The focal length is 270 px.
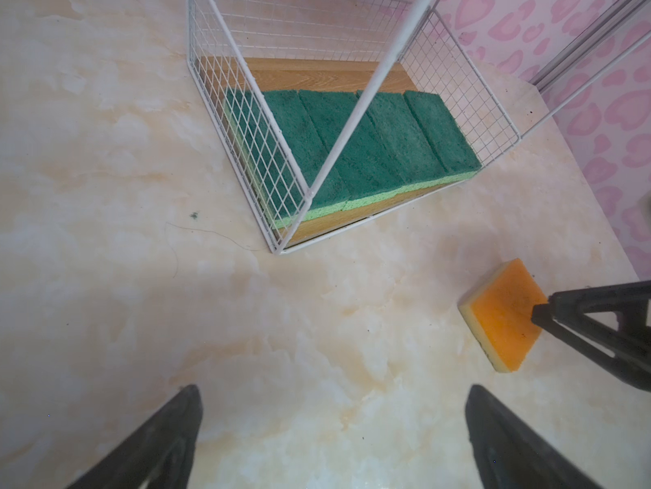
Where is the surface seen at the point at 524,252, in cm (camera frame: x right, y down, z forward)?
(27.5, 1.0, 37.1)

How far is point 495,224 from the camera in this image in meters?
0.37

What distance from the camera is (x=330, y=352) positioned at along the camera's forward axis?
214 mm

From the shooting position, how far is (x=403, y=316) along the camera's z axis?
25.2 cm

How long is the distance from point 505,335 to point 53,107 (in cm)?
42.3

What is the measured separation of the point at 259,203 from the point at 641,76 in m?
0.80

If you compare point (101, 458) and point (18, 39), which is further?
point (18, 39)

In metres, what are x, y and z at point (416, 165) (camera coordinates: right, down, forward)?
(0.098, -0.080, 0.292)

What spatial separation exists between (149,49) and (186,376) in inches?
10.53

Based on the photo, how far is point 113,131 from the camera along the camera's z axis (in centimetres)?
21.2

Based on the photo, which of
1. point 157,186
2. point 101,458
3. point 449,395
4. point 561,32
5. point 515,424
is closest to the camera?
point 515,424

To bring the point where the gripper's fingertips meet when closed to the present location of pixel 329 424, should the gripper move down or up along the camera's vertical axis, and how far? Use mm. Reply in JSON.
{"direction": "down", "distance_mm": 69}

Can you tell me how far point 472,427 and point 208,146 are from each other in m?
0.25

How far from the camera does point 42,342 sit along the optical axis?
15.3cm

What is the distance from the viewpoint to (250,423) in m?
0.18

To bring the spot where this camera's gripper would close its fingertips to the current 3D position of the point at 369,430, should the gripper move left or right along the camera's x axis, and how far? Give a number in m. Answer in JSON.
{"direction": "right", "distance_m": 0.032}

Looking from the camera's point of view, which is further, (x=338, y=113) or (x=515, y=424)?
(x=338, y=113)

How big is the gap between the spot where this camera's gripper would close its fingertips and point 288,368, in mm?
112

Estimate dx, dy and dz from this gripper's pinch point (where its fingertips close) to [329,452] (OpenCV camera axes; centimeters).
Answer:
(0.2, 8.2, 9.3)

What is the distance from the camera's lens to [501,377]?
0.27 metres

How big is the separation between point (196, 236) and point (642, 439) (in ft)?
1.77

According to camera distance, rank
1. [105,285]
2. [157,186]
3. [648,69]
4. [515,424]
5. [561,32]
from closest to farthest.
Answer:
[515,424], [105,285], [157,186], [648,69], [561,32]

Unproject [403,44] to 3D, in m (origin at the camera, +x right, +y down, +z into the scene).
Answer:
(0.024, -0.059, 0.085)

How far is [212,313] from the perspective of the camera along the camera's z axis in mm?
192

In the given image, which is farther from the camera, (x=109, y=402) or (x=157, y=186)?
(x=157, y=186)

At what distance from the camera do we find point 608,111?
1.877 ft

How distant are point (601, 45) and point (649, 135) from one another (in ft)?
0.71
